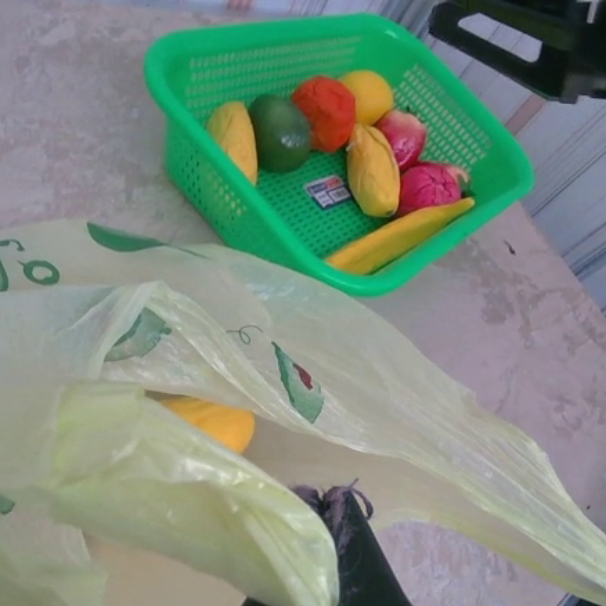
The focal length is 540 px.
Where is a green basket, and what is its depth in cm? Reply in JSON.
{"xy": [199, 69], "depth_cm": 45.1}
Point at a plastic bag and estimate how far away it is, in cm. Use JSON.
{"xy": [235, 331], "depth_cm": 24.0}
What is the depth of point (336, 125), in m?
0.532
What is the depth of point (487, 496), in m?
0.237
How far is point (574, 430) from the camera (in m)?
0.551
